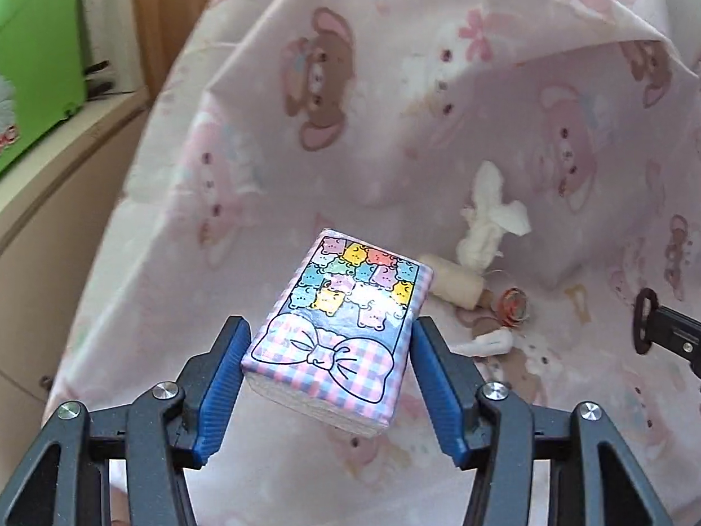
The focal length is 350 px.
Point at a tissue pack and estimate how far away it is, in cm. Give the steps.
Location: (343, 326)
Edge pixels: (274, 306), (408, 356)
Size in the image = sqrt((408 - 274)^2 + (356 - 306)^2) = 143 px
True size ≈ 4.8 cm
Depth = focal length * true size / size in the image = 350 * 4.8 / 143 = 11.7 cm
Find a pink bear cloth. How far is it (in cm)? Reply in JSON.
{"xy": [442, 95], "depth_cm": 17.3}
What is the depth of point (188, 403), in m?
0.069
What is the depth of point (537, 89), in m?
0.179
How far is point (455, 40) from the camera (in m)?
0.157
